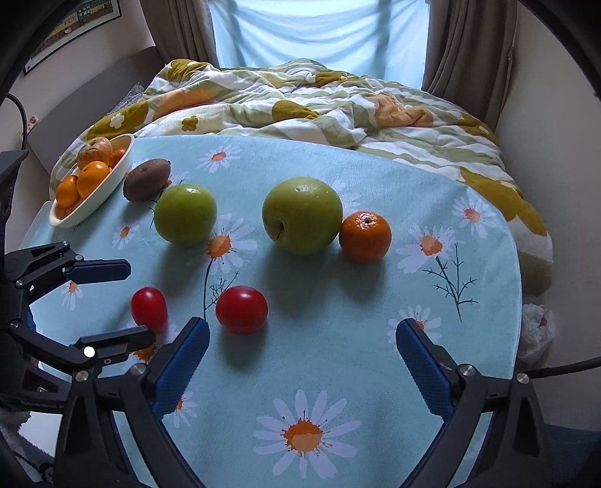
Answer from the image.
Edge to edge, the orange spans 0.036 meters.
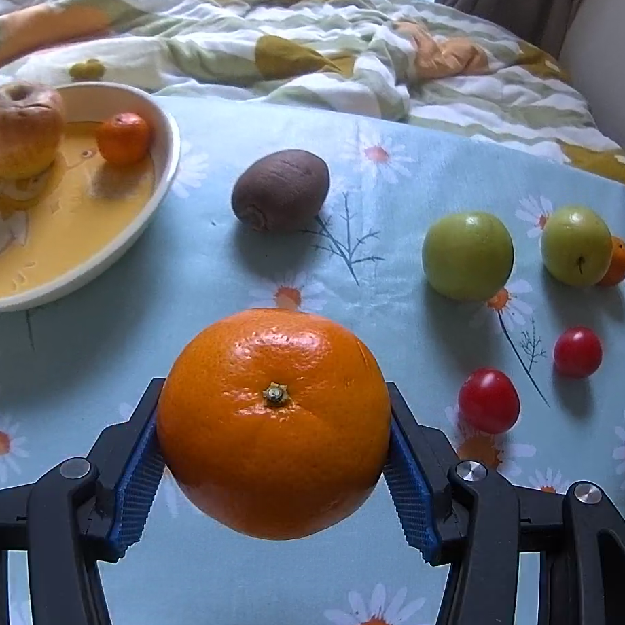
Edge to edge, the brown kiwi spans 0.054 meters.
